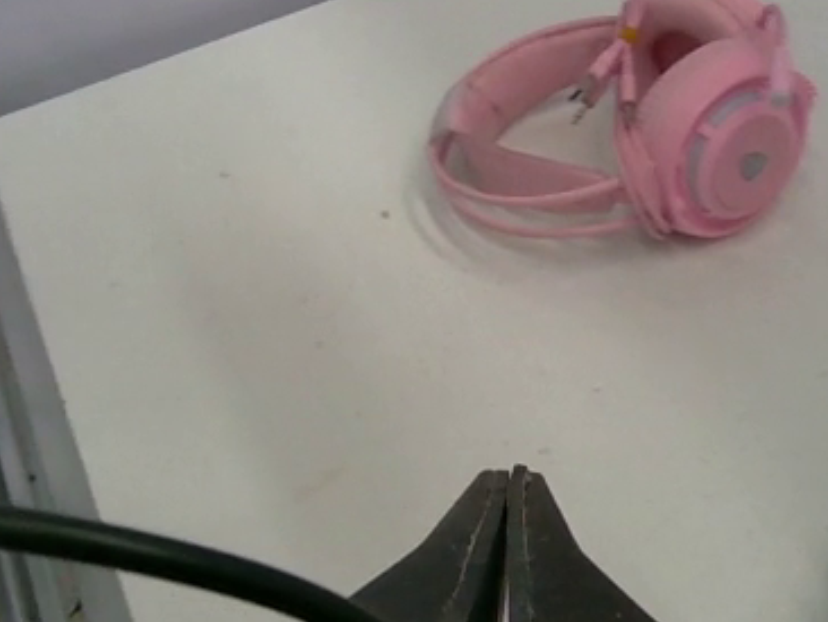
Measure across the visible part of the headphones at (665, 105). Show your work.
Actual size ≈ 21.4 cm
Opposite edges: (442, 105), (811, 105)
Apparent size = 811 - 442 = 369 px
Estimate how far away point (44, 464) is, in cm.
46.0
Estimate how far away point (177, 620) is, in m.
0.397
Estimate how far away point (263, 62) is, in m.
0.646
